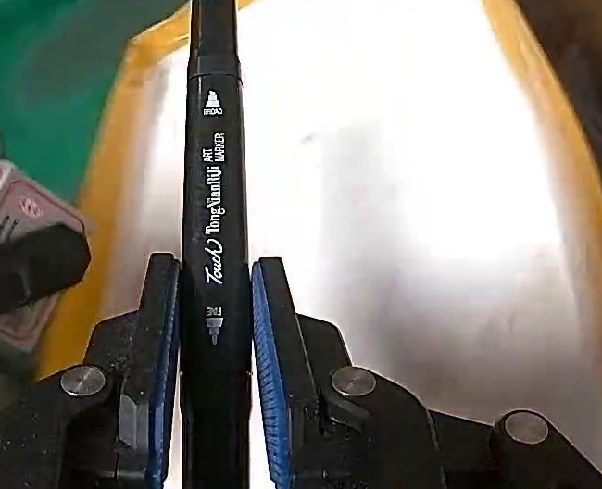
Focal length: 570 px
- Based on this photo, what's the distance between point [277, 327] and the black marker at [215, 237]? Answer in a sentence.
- The estimated distance from the black marker at [215, 237] to point [277, 327] is 25 mm.
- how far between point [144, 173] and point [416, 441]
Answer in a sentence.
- As the crow flies, point [144, 173] to point [416, 441] is 224 mm.
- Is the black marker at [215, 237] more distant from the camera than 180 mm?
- no
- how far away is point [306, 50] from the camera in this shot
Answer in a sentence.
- The camera sees point [306, 50] at a depth of 268 mm.
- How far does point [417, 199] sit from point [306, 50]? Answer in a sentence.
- Measured in 3D, the distance from point [306, 50] to point [417, 199] is 107 mm.
